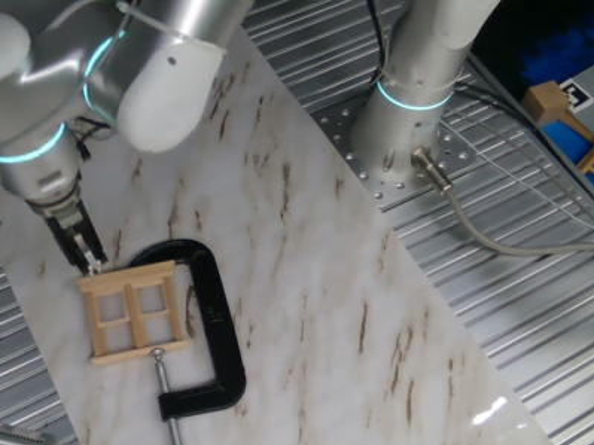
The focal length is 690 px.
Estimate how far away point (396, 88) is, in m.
1.06
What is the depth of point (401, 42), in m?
1.00
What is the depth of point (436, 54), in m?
0.97
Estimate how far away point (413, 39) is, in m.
0.97
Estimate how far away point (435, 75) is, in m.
1.01
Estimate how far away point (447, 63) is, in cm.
99.4
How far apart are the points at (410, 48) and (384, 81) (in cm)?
8.9
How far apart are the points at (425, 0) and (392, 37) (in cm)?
11.0
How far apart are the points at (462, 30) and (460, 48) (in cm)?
4.3
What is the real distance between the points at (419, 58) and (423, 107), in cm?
10.2
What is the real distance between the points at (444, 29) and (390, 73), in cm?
13.3
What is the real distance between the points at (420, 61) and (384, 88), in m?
0.09
